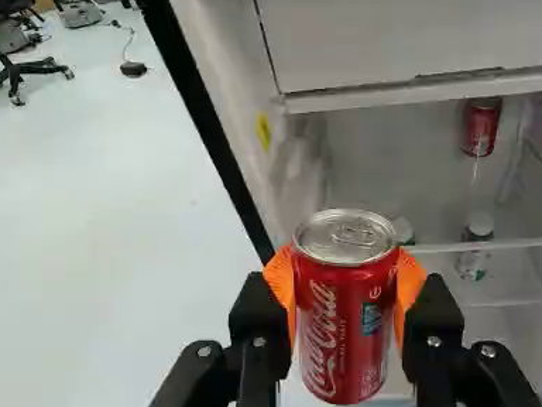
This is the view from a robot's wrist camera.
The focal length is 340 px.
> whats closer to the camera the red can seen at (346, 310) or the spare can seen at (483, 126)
the red can
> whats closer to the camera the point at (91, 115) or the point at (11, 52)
the point at (91, 115)
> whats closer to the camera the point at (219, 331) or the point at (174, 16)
the point at (174, 16)
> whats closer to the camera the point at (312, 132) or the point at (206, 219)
the point at (312, 132)
